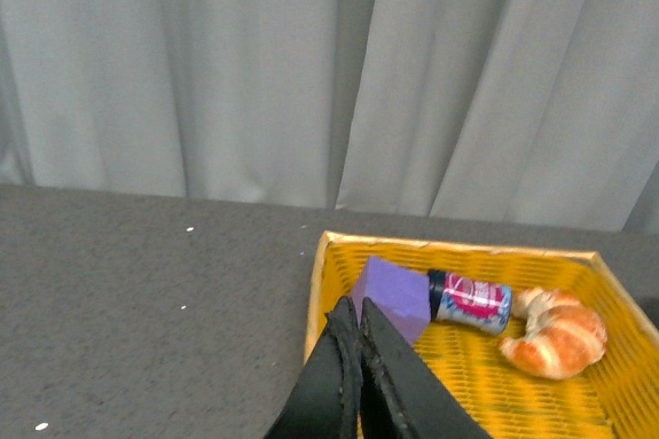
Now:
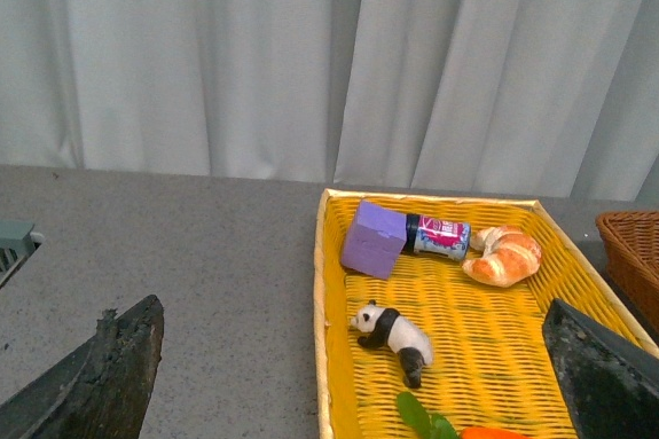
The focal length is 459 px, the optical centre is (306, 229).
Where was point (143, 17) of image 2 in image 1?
[93, 2]
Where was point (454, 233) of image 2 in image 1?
[490, 299]
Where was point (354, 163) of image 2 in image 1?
[362, 187]
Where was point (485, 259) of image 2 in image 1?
[532, 342]
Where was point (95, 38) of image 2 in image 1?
[33, 27]
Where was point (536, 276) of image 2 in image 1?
[598, 364]
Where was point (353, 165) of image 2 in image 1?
[360, 189]
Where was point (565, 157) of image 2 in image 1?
[622, 185]
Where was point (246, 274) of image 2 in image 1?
[219, 349]
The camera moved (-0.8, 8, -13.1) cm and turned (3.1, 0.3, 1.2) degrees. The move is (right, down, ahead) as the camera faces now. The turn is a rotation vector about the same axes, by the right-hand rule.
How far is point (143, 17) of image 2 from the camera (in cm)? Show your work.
Same point in image 1: (93, 2)
Lens distortion: small
Without the rotation = (93, 2) rotated by (-3.1, -0.3, -1.2) degrees = (91, 36)
Parallax in x = 91 - 143 = -52 px
Pixels from centre = 91 - 306 = -215 px
Depth = (focal length * move right - pixels from centre * move ahead) / parallax = (459 * (-0.8) - (-215) * (-13.1)) / (-52) = (-367.2 - 2816.5) / (-52) = -3183.7 / (-52) = 61.2 cm
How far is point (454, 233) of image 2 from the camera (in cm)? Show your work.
Same point in image 1: (490, 299)
Lens distortion: small
Without the rotation = (490, 299) rotated by (-3.1, -0.3, -1.2) degrees = (491, 321)
Parallax in y = 321 - 233 = 88 px
Pixels from centre = 321 - 229 = 92 px
Depth = (focal length * move down - pixels from centre * move ahead) / parallax = (459 * 8 - 92 * (-13.1)) / 88 = (3672 - (-1205.2)) / 88 = 4877.2 / 88 = 55.4 cm
